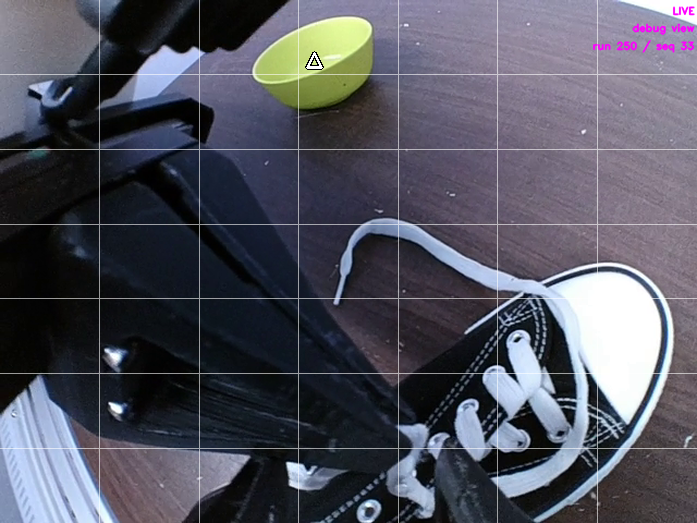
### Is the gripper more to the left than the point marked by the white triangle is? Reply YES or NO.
NO

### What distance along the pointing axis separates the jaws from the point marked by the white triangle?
32.5 cm

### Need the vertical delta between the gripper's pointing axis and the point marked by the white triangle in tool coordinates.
Up by 13.7 cm

